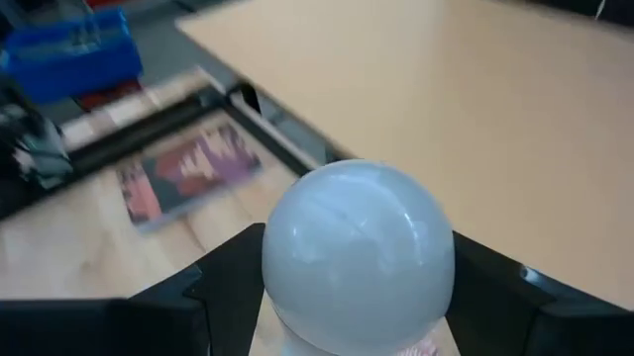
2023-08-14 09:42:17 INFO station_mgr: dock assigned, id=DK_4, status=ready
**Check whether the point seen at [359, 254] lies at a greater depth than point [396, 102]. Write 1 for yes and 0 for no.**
0

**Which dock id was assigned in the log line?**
DK_4

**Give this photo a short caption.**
Pale rounded object in a gripper

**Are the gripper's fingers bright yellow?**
No, they are black.

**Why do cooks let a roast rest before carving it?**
Resting helps the meat hold on to its juices when it is cut.

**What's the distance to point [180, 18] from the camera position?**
278.2 centimeters

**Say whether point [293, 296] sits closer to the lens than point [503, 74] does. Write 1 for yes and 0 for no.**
1

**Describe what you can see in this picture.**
A gripper has a smooth, pale rounded object between its fingers, with pale wooden surfaces, a flat item with a colourful picture and a blue container behind it.

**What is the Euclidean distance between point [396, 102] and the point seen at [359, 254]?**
55.7 centimeters

